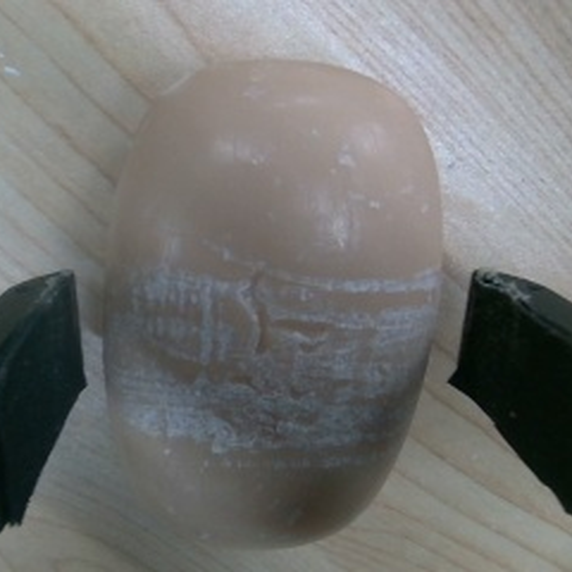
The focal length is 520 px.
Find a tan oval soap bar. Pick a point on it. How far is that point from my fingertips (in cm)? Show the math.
Where the fingertips would meet: pixel (283, 315), depth ≈ 11.2 cm
Tan oval soap bar: pixel (275, 299), depth ≈ 7.4 cm
Forward = object depth − fingertip depth = 7.4 − 11.2 = -3.8 cm
Right of the fingertips ≈ -0.4 cm
Down from the fingertips ≈ -0.5 cm
Straight-line distance = √(forward² + right² + down²) = √((-3.8)² + (-0.4)² + (-0.5)²) = 3.9 cm
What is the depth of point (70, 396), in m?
0.09
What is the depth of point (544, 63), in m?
0.10
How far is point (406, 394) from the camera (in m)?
0.08
